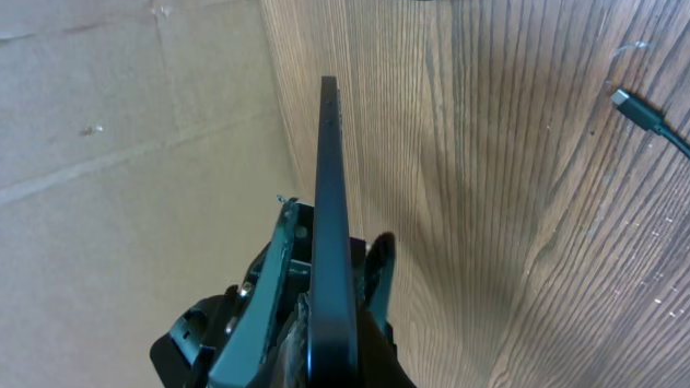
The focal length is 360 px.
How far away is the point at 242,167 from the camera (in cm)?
51.8

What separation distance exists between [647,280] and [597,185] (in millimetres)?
74

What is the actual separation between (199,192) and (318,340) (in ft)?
1.528

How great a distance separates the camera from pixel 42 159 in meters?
0.359

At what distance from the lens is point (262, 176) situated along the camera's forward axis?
0.549 m

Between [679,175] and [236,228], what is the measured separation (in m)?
0.511

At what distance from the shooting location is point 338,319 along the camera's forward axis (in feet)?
0.230

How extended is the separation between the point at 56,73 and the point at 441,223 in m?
0.408

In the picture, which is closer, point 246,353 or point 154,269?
point 246,353

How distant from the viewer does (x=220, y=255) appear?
55.6 cm

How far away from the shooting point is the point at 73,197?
0.391 meters

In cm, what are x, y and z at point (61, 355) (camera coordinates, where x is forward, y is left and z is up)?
(45.7, 36.8, -21.0)

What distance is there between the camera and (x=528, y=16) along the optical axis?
0.222 meters

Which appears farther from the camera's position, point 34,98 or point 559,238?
point 34,98

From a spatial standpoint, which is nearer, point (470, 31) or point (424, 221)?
point (470, 31)

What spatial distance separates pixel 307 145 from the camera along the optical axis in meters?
0.507

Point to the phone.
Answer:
(328, 215)

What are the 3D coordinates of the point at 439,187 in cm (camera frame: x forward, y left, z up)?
(34.8, -9.2, 0.6)
